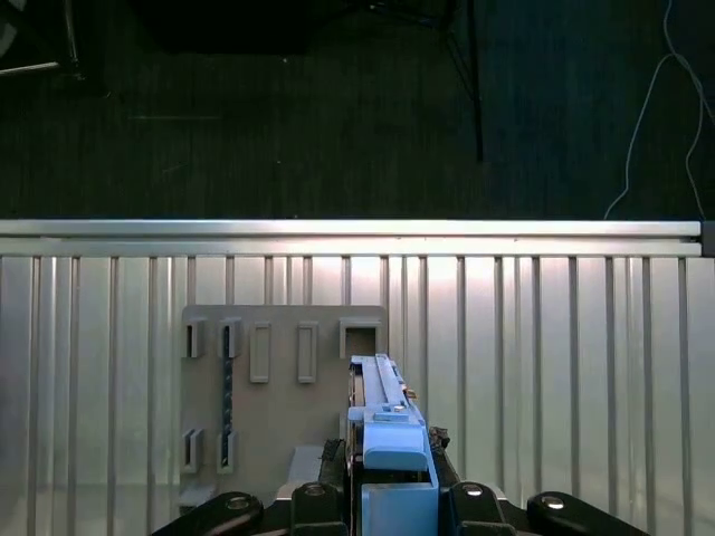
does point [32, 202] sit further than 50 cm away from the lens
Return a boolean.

True

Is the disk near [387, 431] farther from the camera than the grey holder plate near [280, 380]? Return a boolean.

False

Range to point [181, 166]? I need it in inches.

Around 50 in.

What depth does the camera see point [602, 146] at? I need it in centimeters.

Around 131 cm.

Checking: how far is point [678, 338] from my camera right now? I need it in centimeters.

Around 46 cm.

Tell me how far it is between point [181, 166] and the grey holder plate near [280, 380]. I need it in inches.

Around 40 in.

